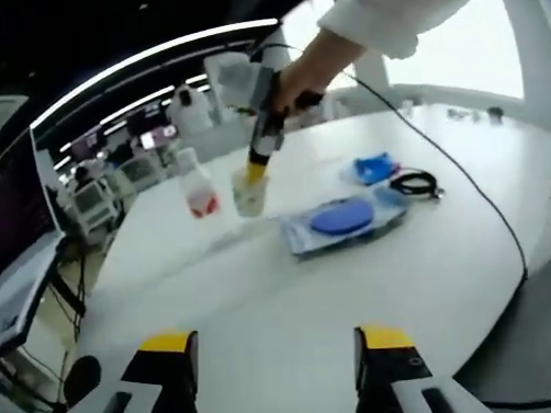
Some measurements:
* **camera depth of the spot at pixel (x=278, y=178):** 64.0 centimeters
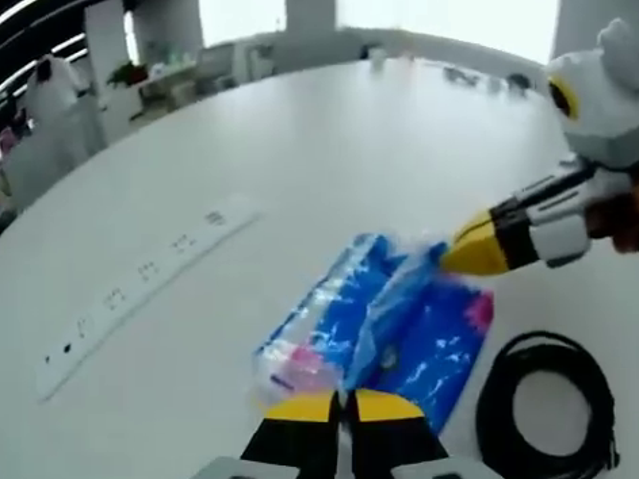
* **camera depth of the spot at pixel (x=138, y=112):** 345.7 centimeters
